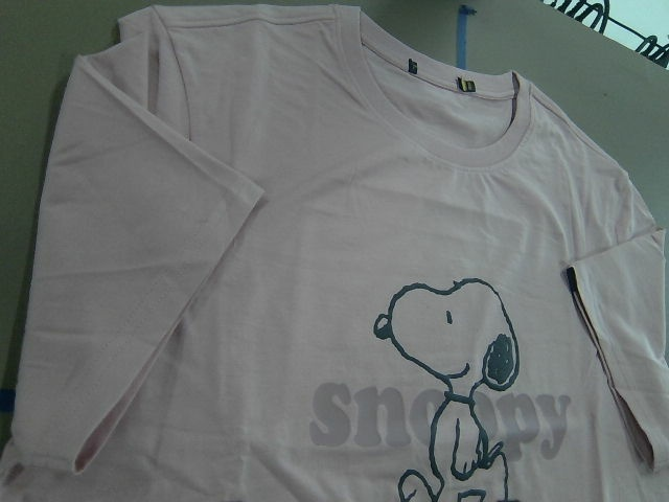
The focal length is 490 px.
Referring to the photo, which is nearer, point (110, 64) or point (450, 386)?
point (110, 64)

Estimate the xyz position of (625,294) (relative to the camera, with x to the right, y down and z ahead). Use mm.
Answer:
(255, 36, 425)

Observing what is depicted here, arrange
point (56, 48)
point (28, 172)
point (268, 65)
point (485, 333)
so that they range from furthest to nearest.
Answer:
point (485, 333) → point (268, 65) → point (56, 48) → point (28, 172)

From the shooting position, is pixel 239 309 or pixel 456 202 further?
pixel 456 202

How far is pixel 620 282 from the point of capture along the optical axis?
426 mm

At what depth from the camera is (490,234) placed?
375 mm

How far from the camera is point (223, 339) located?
26.8cm

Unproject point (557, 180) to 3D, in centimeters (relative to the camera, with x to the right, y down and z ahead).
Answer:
(19.5, -6.4, 42.5)

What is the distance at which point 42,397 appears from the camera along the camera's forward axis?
0.224 meters

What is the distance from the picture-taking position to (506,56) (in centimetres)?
43.6

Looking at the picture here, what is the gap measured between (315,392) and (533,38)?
39.1cm

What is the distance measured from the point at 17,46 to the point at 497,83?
35.2 cm

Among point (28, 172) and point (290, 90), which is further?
point (290, 90)

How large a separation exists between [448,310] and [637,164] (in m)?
0.299

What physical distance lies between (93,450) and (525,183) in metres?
0.358

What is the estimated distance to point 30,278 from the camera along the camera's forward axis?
9.26 inches

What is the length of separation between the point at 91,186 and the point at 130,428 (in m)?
0.125

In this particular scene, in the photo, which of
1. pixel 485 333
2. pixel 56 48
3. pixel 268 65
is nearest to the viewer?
pixel 56 48

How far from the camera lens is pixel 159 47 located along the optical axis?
0.957ft

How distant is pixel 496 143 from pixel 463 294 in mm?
137

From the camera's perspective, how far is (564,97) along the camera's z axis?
46.1cm

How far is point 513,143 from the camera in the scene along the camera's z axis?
1.348 feet

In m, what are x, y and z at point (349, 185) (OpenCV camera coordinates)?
(0.010, -0.046, 0.328)
